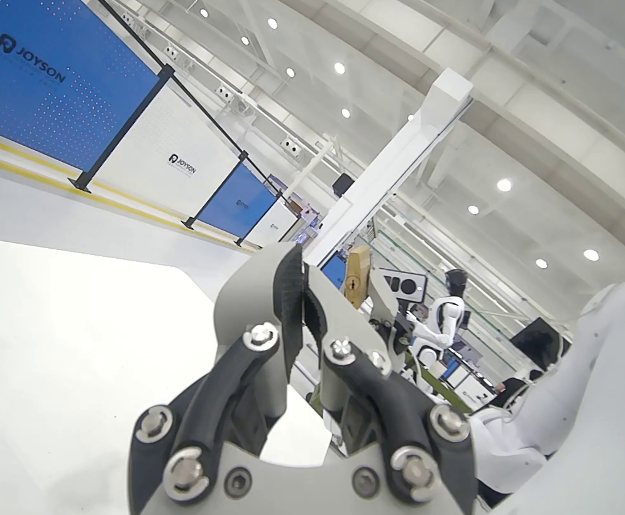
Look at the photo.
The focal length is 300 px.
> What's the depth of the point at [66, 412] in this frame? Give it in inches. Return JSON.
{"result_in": 11.8}
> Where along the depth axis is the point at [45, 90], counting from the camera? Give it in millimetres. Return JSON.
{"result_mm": 1712}
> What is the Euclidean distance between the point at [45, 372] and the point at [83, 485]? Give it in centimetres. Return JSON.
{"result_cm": 13.6}
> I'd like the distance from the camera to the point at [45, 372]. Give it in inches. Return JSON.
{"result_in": 12.5}
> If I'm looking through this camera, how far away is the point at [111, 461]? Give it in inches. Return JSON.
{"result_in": 11.5}
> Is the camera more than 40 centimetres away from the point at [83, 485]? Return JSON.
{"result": false}
